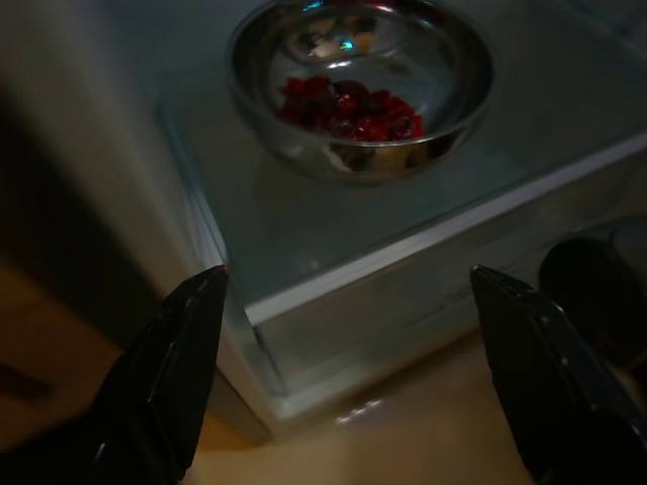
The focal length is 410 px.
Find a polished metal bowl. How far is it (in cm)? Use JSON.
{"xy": [417, 50], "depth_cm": 29.6}
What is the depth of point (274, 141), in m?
0.242
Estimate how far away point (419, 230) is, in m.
0.279
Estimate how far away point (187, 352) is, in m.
0.077
